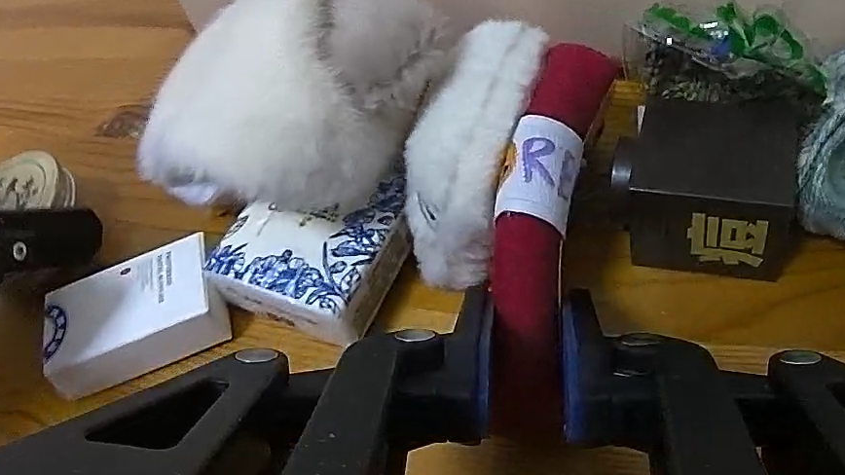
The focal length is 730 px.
Which way the white fluffy toy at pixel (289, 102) moves to reach the small black box at pixel (706, 177), left or right in the image: right.
The vertical direction in the picture that takes the white fluffy toy to the small black box at pixel (706, 177) is down.
